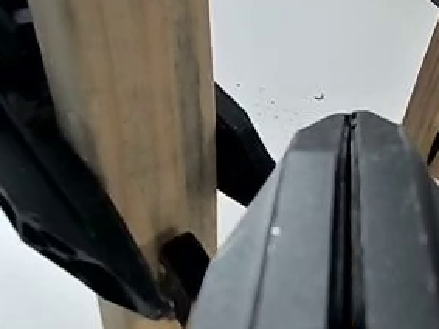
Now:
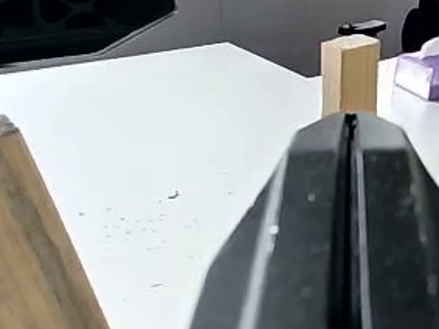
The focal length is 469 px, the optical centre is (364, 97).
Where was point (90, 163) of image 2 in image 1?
[252, 38]
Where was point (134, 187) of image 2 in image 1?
[286, 74]
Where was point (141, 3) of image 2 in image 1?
moved
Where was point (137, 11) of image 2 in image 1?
moved
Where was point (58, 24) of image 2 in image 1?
moved
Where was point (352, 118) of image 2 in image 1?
on the gripper
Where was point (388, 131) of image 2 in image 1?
on the gripper
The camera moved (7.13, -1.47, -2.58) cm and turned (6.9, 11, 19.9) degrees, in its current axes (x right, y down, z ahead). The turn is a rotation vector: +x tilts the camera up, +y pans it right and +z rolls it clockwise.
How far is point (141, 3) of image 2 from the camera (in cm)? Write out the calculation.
Match in image 1: it moved, so can't triangulate
Estimated depth ≈ 14.5 cm
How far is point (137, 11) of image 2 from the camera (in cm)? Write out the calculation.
Match in image 1: it moved, so can't triangulate
Estimated depth ≈ 14.5 cm
